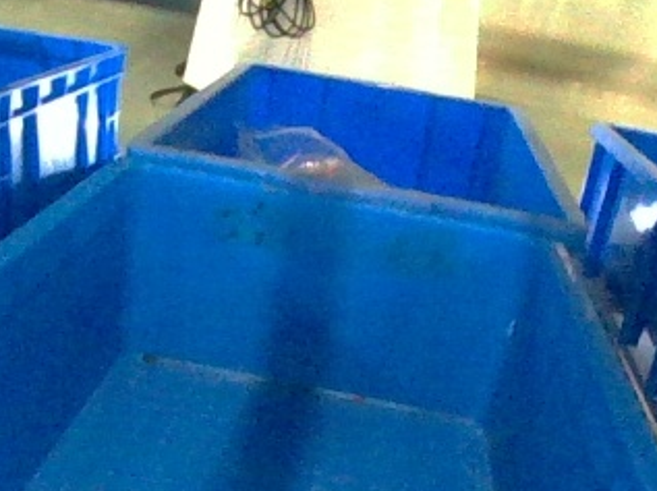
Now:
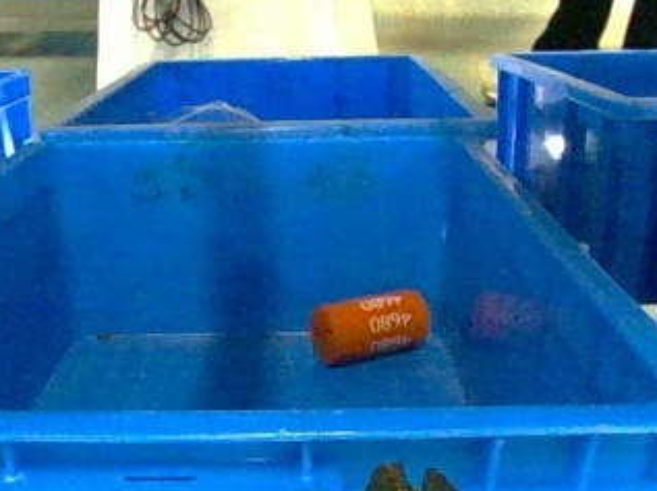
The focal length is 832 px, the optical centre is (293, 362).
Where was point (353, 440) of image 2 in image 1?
out of view
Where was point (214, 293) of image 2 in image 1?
[268, 340]
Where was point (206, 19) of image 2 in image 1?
[310, 16]
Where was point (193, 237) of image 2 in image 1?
[258, 282]
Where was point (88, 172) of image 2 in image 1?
[167, 199]
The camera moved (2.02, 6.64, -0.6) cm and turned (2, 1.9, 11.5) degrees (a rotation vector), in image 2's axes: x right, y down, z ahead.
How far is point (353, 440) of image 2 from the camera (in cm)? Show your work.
Match in image 1: out of view, so can't triangulate
Depth by eye ~ 22.4 cm
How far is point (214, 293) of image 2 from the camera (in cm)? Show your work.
Match in image 1: (268, 340)
Lens distortion: small
Corrected for the turn = (268, 340) rotated by (-2, -1.9, -11.5) degrees = (240, 377)
Shift in y = 377 - 293 = 84 px
Pixels from centre = 377 - 362 = 15 px
Depth = (focal length * move down - pixels from centre * move ahead) / shift = (832 * 6.64 - 15 * (-0.6)) / 84 = (5524.48 - (-9)) / 84 = 5533.48 / 84 = 65.9 cm
